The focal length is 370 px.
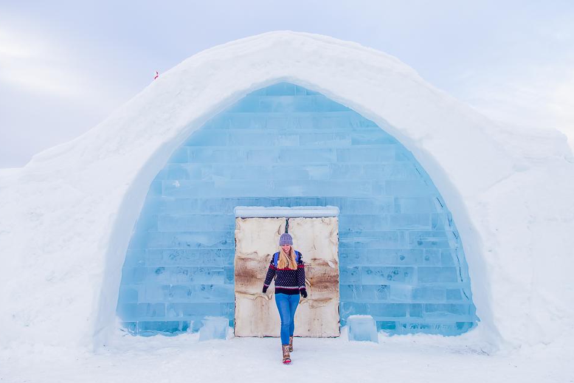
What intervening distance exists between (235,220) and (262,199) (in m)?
0.54

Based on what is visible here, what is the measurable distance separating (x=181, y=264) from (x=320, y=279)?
2101mm

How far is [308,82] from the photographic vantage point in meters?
5.60

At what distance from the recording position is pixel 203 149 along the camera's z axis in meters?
5.80

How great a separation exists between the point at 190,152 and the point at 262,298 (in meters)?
2.47

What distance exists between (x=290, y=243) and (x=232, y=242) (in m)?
1.38

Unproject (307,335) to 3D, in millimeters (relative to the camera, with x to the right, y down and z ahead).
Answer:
(294, 2088, 5411)

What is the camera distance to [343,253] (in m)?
5.60

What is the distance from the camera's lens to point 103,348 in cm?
497

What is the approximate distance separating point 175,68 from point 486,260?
5.25 metres

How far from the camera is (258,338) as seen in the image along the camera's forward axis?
17.7ft

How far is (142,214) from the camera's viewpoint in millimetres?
5722

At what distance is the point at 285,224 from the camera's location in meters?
5.50

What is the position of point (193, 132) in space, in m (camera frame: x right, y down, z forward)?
(-1.44, -0.91, 5.78)

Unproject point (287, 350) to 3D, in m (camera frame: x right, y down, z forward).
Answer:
(0.01, 1.89, 4.46)

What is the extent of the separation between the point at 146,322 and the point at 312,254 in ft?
8.77

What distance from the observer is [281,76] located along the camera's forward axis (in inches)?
220

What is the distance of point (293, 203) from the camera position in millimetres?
5664
